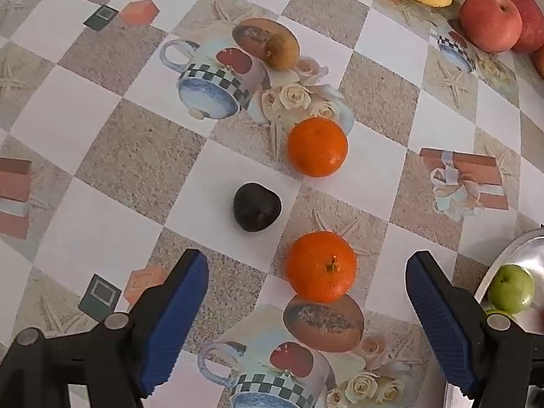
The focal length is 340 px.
- What's the minimum gripper opening that fits around the dark plum in centimetres?
- ~2.7 cm
- Which one's further back, the kiwi or the tangerine?
- The kiwi
- What's the camera's distance to the dark plum in centimetres?
- ~18.2 cm
